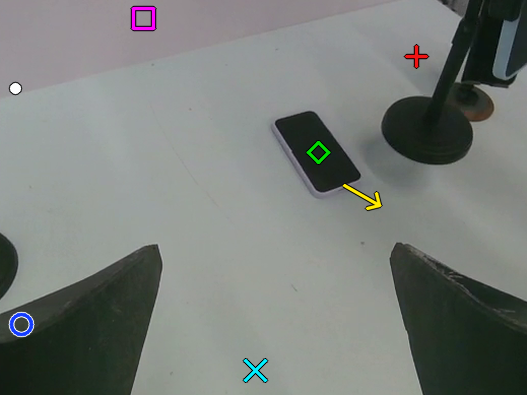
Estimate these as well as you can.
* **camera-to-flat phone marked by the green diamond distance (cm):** 55.1
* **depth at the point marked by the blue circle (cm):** 7.8
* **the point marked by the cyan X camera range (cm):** 39.0
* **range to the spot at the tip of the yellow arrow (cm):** 51.4
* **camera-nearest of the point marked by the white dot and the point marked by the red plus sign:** point marked by the white dot
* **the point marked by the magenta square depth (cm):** 61.4
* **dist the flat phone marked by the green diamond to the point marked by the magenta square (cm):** 34.4
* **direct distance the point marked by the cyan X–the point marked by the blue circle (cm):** 34.7
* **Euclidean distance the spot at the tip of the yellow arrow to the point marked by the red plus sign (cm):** 36.1
